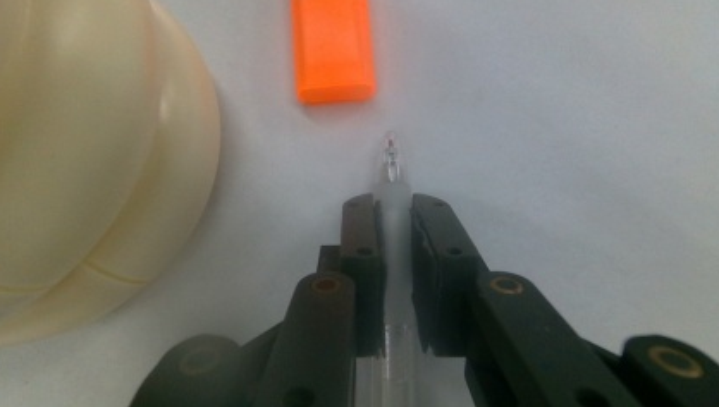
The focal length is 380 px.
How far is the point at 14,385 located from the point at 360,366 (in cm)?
10.1

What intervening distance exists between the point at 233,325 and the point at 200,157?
1.94 inches

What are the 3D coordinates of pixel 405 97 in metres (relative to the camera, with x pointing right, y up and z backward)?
(0.015, 0.034, -0.119)

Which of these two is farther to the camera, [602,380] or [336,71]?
[336,71]

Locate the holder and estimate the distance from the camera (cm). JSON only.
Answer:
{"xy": [81, 151], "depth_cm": 5.9}

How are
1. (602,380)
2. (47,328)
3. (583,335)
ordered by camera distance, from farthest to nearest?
(583,335) → (47,328) → (602,380)

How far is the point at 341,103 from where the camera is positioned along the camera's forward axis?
119mm

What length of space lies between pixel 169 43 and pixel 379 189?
0.064 m

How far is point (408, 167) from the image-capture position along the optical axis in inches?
4.50

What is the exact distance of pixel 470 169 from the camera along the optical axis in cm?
11.5

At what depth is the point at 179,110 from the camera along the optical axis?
3.43 inches

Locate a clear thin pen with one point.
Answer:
[391,164]

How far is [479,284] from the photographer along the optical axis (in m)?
0.068

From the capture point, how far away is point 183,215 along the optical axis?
0.309 feet

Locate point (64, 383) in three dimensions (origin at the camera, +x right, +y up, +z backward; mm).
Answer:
(-84, -52, -106)

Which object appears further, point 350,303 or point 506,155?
point 506,155

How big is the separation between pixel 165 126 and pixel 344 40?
0.056 m

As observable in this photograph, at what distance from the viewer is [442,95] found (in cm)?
11.9

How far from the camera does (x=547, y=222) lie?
0.112 metres
